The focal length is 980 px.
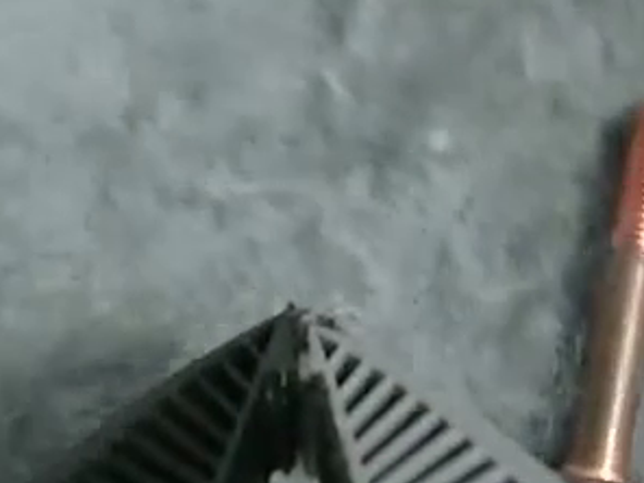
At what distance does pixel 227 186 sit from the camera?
0.612 ft

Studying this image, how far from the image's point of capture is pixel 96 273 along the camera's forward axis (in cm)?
18.9

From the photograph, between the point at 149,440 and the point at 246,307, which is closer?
the point at 149,440

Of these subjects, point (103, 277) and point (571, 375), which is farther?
point (103, 277)

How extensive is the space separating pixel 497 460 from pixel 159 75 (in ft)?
0.397

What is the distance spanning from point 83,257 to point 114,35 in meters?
0.046

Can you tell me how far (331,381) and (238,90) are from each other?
9.0 centimetres

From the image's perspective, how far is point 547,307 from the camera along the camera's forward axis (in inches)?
6.68

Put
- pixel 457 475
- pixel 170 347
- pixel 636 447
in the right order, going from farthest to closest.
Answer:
1. pixel 170 347
2. pixel 636 447
3. pixel 457 475

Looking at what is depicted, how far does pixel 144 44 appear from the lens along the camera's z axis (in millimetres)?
197

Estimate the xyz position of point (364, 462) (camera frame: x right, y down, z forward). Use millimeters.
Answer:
(4, 22, 100)

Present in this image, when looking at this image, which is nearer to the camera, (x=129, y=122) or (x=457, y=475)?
(x=457, y=475)

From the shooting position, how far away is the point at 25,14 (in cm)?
20.5

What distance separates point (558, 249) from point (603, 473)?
3.8cm

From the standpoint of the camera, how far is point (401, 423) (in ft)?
0.346

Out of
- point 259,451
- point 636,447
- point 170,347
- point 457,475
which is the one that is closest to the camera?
point 457,475

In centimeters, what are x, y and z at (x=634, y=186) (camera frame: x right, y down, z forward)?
(5.2, -0.9, 16.3)

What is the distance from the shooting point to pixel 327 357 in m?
0.121

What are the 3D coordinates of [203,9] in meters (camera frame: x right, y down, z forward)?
(-0.024, -0.046, 0.195)

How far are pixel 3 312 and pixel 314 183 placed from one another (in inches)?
2.58

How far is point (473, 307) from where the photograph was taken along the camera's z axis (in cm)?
17.2

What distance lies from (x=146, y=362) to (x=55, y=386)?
18 millimetres

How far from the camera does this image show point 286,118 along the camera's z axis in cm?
18.7
